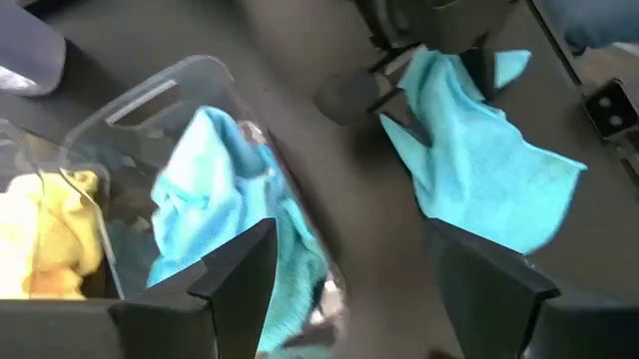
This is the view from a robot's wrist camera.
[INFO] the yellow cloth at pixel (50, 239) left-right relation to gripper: left
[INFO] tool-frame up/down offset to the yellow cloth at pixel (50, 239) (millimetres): 100 down
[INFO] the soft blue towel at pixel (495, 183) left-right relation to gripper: right
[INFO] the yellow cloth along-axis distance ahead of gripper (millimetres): 171
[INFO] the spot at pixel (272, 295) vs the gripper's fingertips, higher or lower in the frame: lower
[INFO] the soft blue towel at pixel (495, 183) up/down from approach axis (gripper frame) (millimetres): 41 down
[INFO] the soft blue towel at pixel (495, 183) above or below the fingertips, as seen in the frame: above
